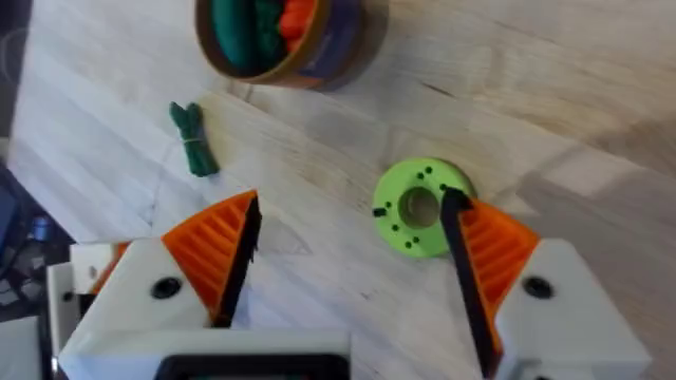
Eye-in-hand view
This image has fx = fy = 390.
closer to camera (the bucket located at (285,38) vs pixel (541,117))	pixel (541,117)
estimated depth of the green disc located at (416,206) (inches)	14
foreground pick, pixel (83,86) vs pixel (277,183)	pixel (277,183)
